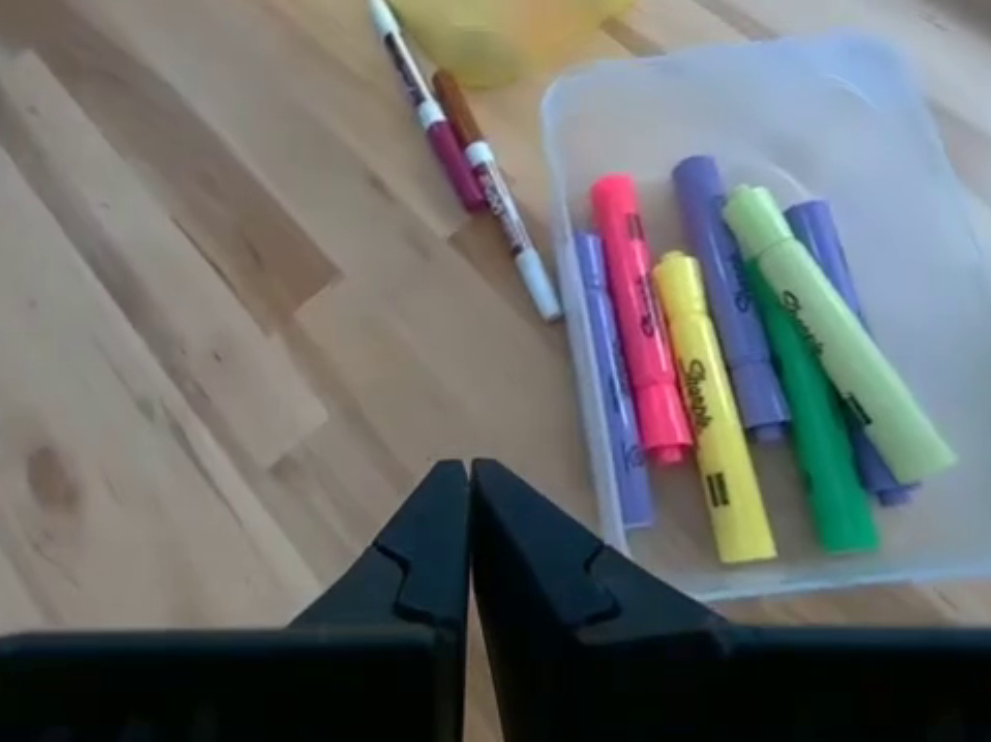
length (the light green marker @ (909, 443)) (inches) ... 4.7
